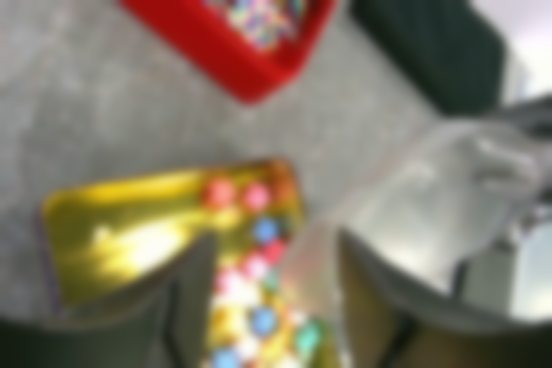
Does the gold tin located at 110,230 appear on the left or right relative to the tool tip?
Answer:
Left, as far as I can tell.
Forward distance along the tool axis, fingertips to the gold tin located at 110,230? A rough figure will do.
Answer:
The gold tin located at 110,230 is 6 cm ahead.
